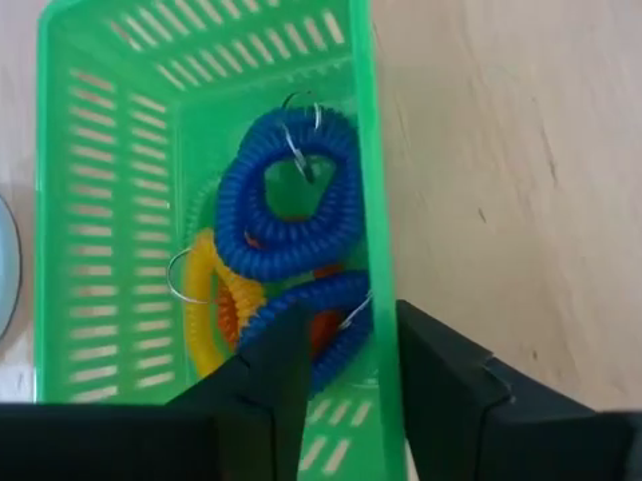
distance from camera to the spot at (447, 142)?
14.9 cm.

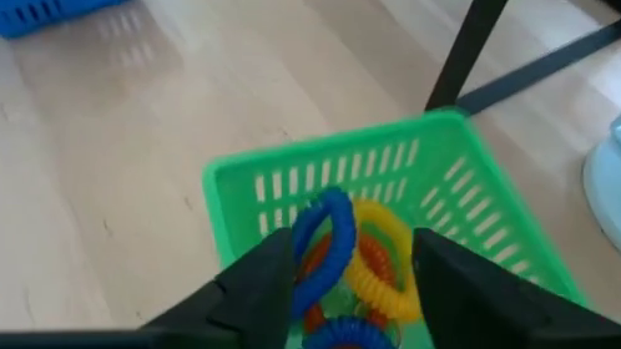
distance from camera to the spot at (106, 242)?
18.9 cm.

